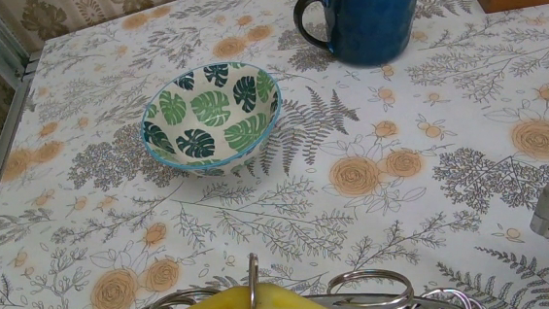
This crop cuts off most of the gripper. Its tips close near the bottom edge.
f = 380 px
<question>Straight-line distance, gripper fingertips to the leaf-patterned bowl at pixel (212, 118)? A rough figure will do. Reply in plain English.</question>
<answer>I estimate 29 centimetres.</answer>
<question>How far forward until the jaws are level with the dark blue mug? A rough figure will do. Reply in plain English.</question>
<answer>28 centimetres more.</answer>
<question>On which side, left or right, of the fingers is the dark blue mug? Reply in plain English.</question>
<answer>I'm going with right.</answer>
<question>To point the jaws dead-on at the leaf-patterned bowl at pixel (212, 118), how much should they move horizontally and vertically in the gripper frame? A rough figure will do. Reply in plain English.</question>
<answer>You'd move 4 centimetres to the left and 5 centimetres down.</answer>
